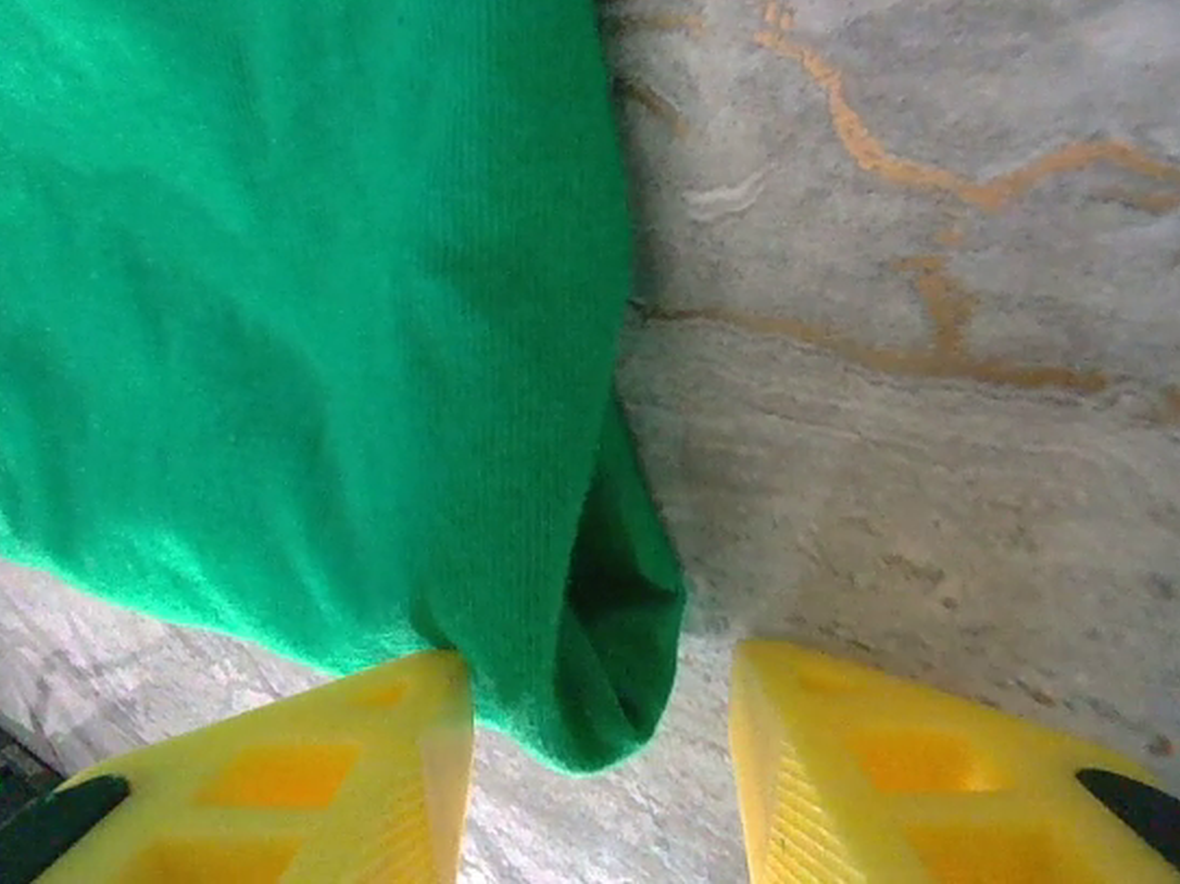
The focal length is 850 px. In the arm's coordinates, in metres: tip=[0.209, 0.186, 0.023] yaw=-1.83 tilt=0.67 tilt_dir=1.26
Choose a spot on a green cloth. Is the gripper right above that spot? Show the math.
Green cloth: at (611, 678)
Where the gripper would land: (604, 681)
Gap right in the picture ~ -0.001 m
Gap up in the picture ~ -0.002 m
Picture right, in the arm's axes = (cos(yaw), sin(yaw)) = (cos(-1.83), sin(-1.83)) = (-0.256, -0.967)
Picture up, in the arm's axes = (-sin(yaw), cos(yaw)) = (0.967, -0.256)
Move = gap right * picture right + gap up * picture up = -0.001 * (-0.256, -0.967) + (-0.002) * (0.967, -0.256) = (-0.002, 0.001) m
Goal = tip + move = (0.209, 0.186) + (-0.002, 0.001) = (0.207, 0.187) m
Length of the move = sqrt((-0.002)**2 + 0.001**2) = 0.002 m
Lined up (within 0.02 m)? 0.002 < 0.02, so yes
